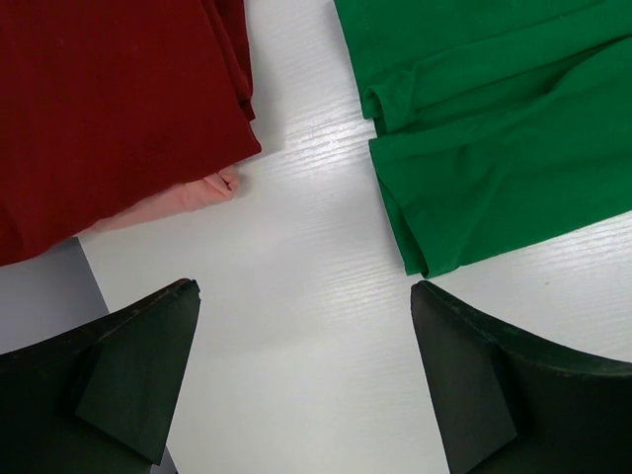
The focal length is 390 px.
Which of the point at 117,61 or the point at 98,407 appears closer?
the point at 98,407

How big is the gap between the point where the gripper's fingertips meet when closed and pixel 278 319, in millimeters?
178

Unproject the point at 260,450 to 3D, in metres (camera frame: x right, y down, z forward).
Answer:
(-0.055, 0.194, 0.358)

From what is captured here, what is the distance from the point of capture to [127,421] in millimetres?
95

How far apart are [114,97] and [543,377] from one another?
0.844ft

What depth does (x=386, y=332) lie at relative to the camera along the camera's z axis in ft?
0.994

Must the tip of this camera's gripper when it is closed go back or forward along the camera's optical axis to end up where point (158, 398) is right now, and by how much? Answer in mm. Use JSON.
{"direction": "back", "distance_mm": 38}

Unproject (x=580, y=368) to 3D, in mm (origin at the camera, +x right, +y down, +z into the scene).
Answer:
(43, 21, 63)

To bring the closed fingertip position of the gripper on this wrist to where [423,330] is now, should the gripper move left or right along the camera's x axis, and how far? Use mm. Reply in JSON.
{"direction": "right", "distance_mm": 41}

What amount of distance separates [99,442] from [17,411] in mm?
27

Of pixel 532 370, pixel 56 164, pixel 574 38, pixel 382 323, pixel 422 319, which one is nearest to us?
pixel 532 370

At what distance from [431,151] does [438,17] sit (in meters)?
0.083

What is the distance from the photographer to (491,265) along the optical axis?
10.80 inches

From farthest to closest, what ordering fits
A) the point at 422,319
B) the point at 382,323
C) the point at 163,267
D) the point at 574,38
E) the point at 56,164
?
the point at 163,267 > the point at 382,323 > the point at 56,164 > the point at 574,38 > the point at 422,319

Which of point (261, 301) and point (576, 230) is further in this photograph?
point (261, 301)

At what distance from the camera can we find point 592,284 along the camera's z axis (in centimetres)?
26.4

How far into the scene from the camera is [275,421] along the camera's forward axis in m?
0.346

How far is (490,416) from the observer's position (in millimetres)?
80

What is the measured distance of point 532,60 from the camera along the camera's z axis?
0.227 m

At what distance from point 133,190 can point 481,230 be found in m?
0.236

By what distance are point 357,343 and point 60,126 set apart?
0.841 feet

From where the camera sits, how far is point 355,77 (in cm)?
25.4

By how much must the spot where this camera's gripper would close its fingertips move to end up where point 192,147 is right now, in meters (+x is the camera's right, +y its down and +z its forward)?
(-0.074, -0.076, 0.094)

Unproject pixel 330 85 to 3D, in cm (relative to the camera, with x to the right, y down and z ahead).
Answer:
(0.8, -10.8, 26.5)

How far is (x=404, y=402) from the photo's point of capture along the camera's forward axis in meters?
0.316

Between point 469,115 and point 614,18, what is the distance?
0.288 feet

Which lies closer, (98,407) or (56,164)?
(98,407)
